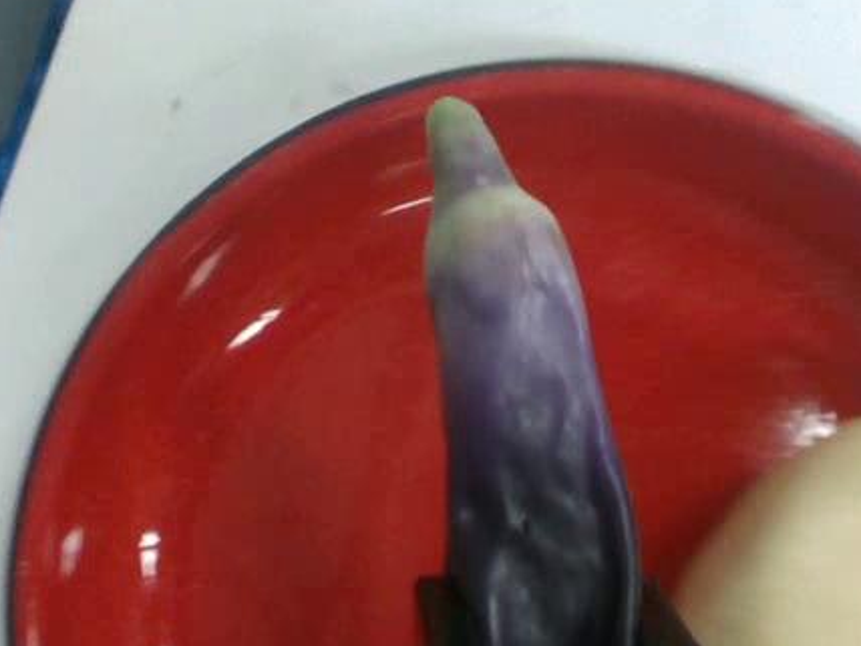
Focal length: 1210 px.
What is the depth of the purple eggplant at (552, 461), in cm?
15.8
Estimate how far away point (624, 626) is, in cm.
15.9
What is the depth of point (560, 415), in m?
0.161
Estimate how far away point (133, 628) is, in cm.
30.7
